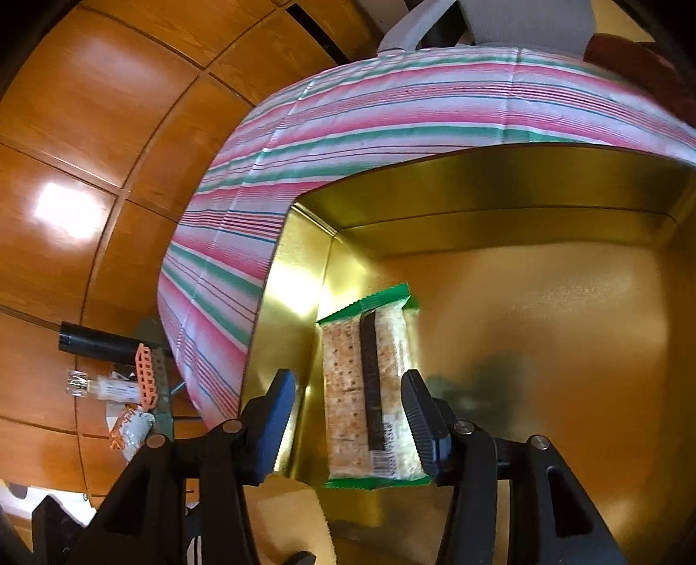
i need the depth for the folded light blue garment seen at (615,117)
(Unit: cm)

I don't see any folded light blue garment in this image.

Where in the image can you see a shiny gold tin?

(500,209)

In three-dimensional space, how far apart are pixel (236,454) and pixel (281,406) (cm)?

I get 2.9 cm.

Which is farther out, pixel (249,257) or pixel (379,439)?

Pixel (249,257).

